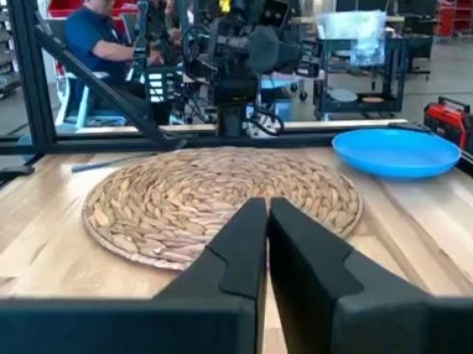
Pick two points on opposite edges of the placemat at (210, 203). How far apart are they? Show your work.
Physical span: about 36.2 cm
Edges: (87, 229), (343, 176)
Span in pixels = sqrt((343 - 87)^2 + (229 - 176)^2) = 261 px
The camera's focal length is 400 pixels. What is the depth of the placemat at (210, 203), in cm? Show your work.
Depth = focal length * physical span / span in pixels = 400 * 36.2 / 261 = 55.5 cm
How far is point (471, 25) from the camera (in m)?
3.812
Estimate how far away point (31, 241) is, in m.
0.460
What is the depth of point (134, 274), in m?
0.394
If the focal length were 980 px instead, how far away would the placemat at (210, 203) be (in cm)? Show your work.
Depth = focal length * physical span / span in pixels = 980 * 36.2 / 261 = 135.9 cm
